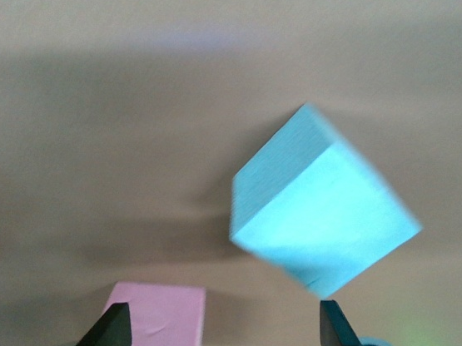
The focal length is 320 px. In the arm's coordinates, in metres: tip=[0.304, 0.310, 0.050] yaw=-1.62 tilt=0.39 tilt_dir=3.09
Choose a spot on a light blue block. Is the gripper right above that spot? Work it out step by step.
Light blue block: pixel (320, 213)
Where the gripper would land: (230, 239)
Gap right in the picture ≈ 0.040 m
Gap up in the picture ≈ 0.061 m
Picture right, in the arm's axes = (cos(yaw), sin(yaw)) = (cos(-1.62), sin(-1.62)) = (-0.049, -0.999)
Picture up, in the arm's axes = (-sin(yaw), cos(yaw)) = (0.999, -0.049)
Move = gap right × picture right + gap up × picture up = 0.040 × (-0.049, -0.999) + 0.061 × (0.999, -0.049) = (0.059, -0.043) m
New position = tip + move = (0.304, 0.310) + (0.059, -0.043) = (0.363, 0.267) m
Distance to move = √(0.059² + (-0.043)²) = 0.073 m
Lined up (within 0.02 m)? 0.073 ≥ 0.02, so no
